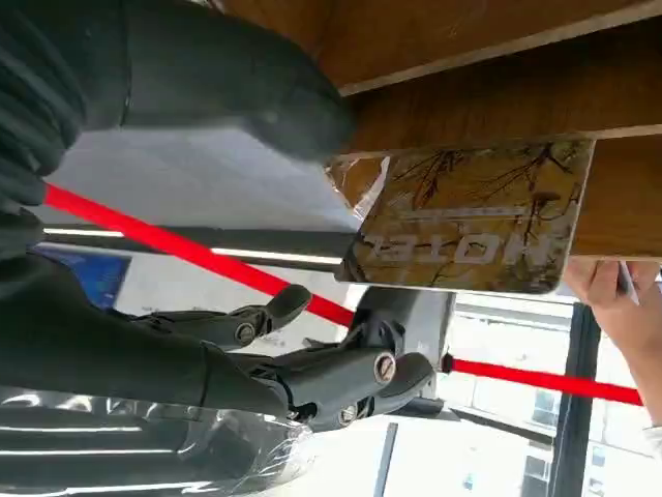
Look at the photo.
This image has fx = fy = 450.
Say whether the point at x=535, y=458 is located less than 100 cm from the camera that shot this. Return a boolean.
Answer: False
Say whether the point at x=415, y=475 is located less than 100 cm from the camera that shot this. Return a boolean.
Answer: False
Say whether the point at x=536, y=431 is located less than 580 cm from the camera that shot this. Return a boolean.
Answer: True
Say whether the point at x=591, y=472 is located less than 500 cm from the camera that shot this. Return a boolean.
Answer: True
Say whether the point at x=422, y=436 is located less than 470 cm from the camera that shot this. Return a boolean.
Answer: True
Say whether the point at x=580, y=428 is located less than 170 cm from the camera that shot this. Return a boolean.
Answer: False
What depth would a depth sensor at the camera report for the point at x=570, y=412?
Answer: 288 cm.
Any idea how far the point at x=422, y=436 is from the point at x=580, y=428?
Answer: 120 cm.
